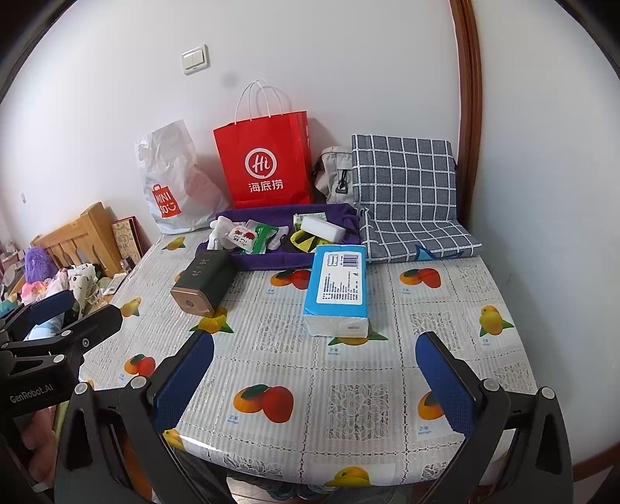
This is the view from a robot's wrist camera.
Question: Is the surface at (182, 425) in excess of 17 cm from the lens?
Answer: Yep.

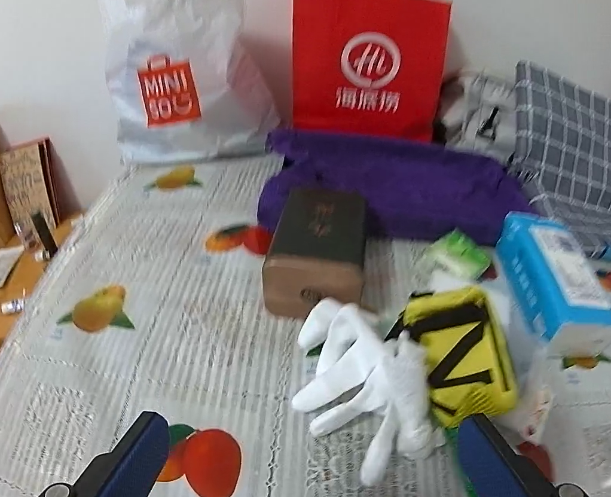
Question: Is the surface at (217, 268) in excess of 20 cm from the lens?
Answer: Yep.

